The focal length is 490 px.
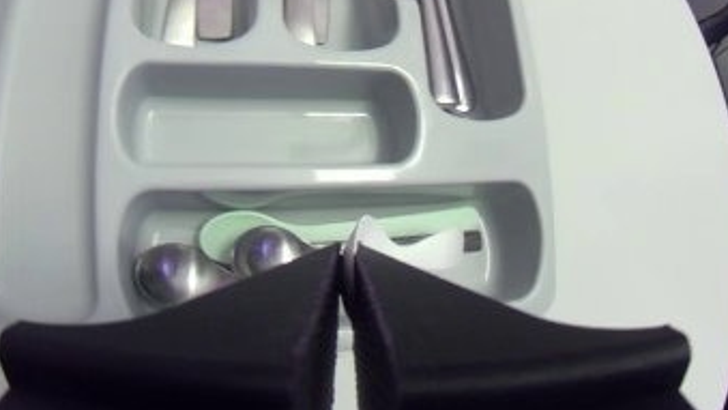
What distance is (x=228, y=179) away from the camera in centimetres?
18.4

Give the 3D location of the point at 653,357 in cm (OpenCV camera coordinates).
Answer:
(2.8, 1.6, 4.1)

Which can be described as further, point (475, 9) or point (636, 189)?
point (636, 189)

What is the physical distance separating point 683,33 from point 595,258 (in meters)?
0.252

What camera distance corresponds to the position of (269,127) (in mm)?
221

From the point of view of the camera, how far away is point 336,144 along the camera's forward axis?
0.754 ft

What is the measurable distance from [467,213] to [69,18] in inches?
9.14

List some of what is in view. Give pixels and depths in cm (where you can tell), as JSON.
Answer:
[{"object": "organizer", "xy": [9, 48], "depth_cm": 19.2}, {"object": "slim utensil", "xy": [370, 230]}]

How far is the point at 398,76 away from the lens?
21.0cm

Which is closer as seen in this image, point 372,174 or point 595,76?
point 372,174

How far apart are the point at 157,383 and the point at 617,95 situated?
0.349 meters

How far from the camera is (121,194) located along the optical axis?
0.560 ft

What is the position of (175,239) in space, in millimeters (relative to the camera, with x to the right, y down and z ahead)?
(-83, 17, 204)

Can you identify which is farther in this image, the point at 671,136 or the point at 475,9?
the point at 671,136

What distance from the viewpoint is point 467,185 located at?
220 millimetres

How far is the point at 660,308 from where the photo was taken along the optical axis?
0.292m

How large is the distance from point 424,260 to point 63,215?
0.566ft

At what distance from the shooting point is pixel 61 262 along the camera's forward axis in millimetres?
192
